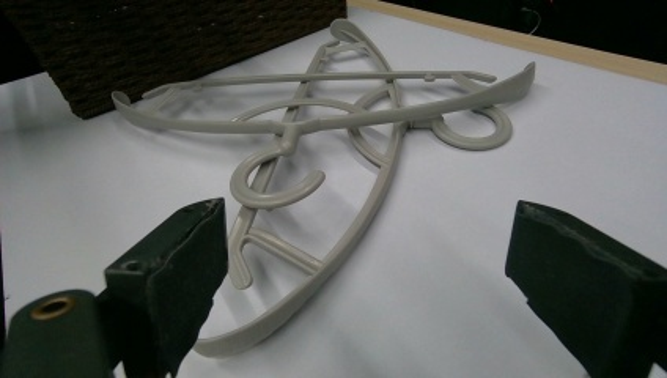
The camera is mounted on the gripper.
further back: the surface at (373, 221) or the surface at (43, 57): the surface at (43, 57)
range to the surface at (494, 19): 1384 millimetres
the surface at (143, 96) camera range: 384 millimetres
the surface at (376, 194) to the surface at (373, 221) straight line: 19 millimetres
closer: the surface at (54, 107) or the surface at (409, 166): the surface at (409, 166)
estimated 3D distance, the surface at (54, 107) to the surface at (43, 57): 105 millimetres
